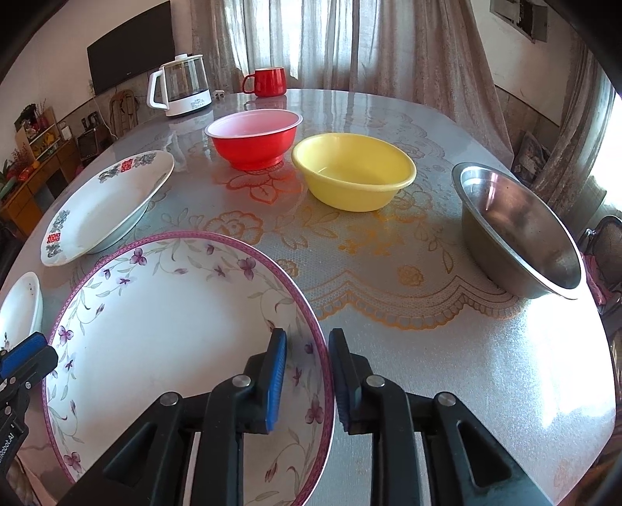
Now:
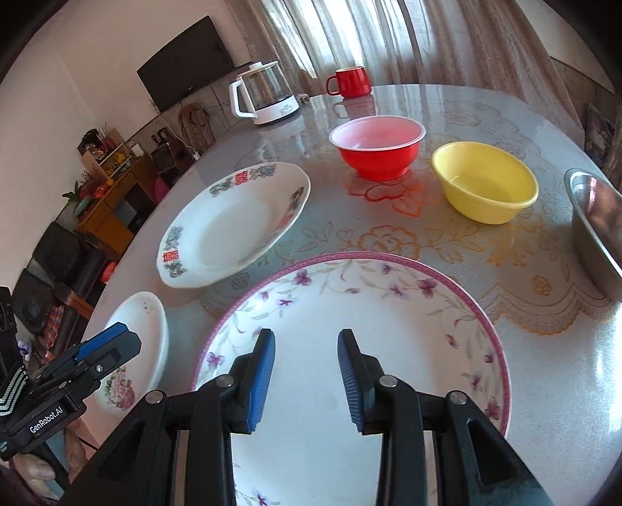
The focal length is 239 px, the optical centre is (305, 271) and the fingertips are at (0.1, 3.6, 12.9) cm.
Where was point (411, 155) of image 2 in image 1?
[283, 145]
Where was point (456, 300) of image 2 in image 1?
[275, 281]
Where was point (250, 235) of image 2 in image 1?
[118, 219]
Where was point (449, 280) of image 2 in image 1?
[269, 259]
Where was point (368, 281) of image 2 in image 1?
[195, 262]
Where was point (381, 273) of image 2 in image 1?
[206, 253]
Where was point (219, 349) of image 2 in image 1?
[69, 323]
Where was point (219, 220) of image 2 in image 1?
[101, 206]
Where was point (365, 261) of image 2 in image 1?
[191, 240]
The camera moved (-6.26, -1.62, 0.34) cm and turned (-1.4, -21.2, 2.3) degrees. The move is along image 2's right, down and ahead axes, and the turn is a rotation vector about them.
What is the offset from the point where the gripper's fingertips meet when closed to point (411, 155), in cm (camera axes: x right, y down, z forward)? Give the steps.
In image 1: (283, 145)
Lens distortion: too large to triangulate
Depth ≈ 21.9 cm
Right of the camera ≈ 11.6 cm
Down from the camera ≈ -12.6 cm
From the fingertips = (right, down, depth) - fingertips = (11.6, -12.6, 21.9) - (0.1, 3.6, 12.9) = (11.5, -16.2, 9.0) cm
Between the fingers? no
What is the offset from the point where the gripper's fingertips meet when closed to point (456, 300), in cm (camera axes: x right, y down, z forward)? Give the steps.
In image 1: (275, 281)
Lens distortion: too large to triangulate
Depth ≈ 12.9 cm
Right of the camera ≈ 9.6 cm
Down from the camera ≈ 1.8 cm
From the fingertips = (right, down, depth) - fingertips = (9.6, 1.8, 12.9) - (0.1, 3.6, 12.9) = (9.5, -1.8, 0.0) cm
Between the fingers? no
